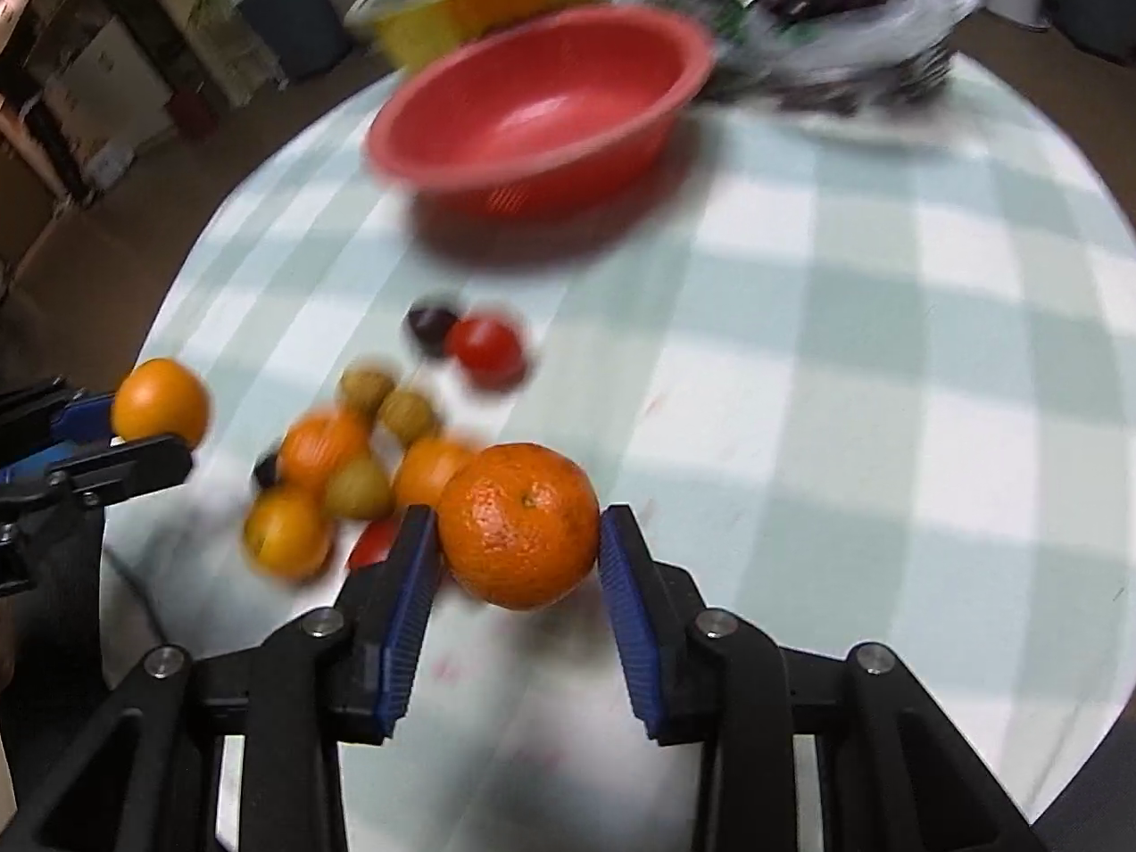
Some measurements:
Which side of the photo, bottom or top, should a crop start from so that the red tomato at [482, 344] disappears before the orange at [517, 517]?
Top
Would `dist(the orange at [517, 517]) > dist(the red tomato at [482, 344])` evaluate to true, with dist measured from the camera?
No
If the two objects were slid sideways until they lined up along the camera's line of sight, which would be blocked from view, the red tomato at [482, 344] or the orange at [517, 517]?
The red tomato
In a coordinate system for this image where y increases upward, would the orange at [517, 517] get a lower y value than the red tomato at [482, 344]?
Yes
Which side edge, right or left, would the green-and-white checked cloth at [874, 376] leave the frame through if it took the shortest horizontal path out?
Right
Starting from the centre of the picture, which direction leads away from the green-and-white checked cloth at [874, 376], left or right?
Left
